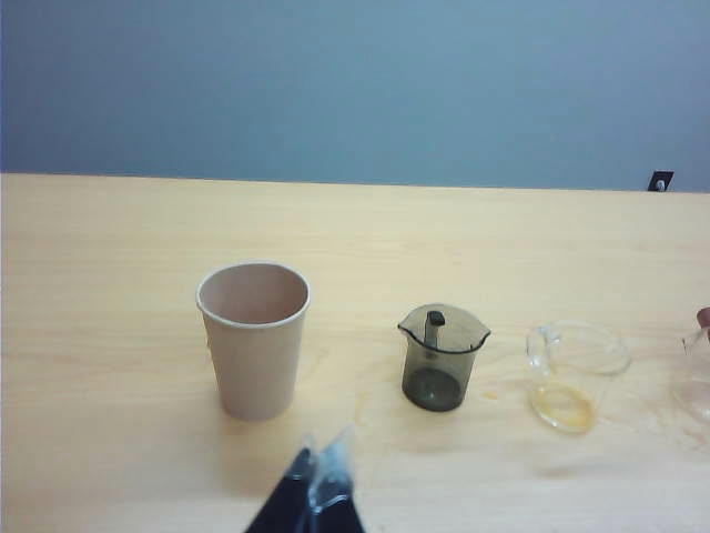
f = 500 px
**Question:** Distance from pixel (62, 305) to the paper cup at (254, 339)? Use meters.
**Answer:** 0.244

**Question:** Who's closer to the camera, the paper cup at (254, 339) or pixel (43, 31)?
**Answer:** paper cup at (254, 339)

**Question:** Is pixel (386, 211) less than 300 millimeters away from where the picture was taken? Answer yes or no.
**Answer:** no

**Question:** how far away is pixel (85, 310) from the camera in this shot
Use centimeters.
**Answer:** 44.5

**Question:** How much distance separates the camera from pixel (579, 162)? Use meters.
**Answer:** 1.923

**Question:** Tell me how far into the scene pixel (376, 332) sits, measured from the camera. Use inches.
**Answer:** 17.9

